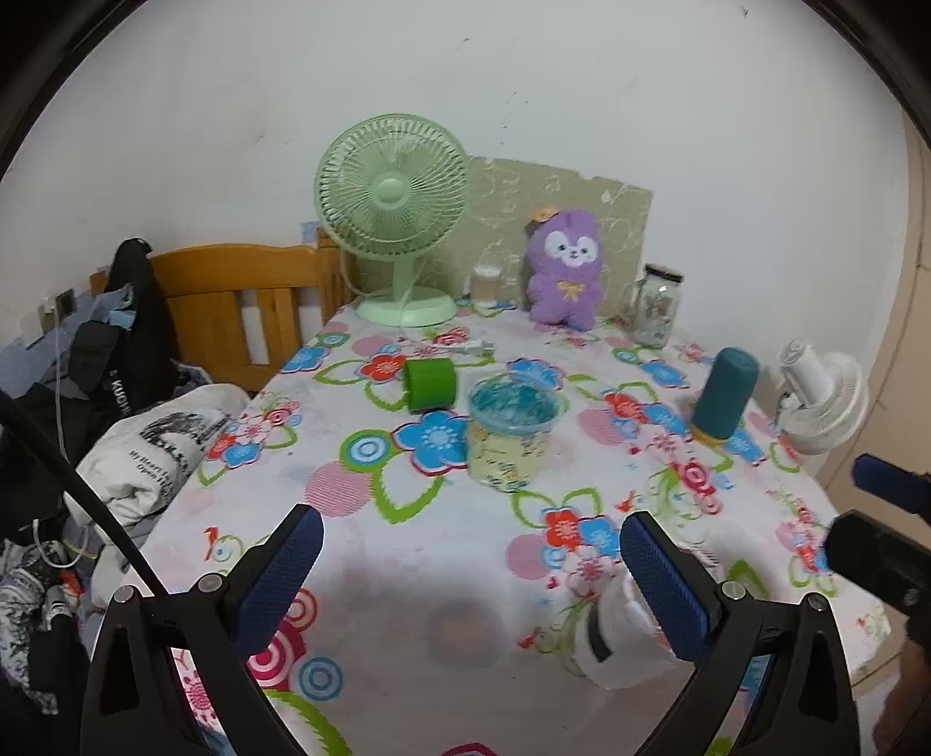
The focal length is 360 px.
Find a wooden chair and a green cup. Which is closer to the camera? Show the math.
Wooden chair: pixel (233, 303), depth ~ 66.5 cm
Green cup: pixel (431, 384), depth ~ 34.0 cm
Comparison: 34.0 < 66.5
Answer: green cup
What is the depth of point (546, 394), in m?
0.282
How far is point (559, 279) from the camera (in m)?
0.561
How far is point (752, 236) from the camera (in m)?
0.545
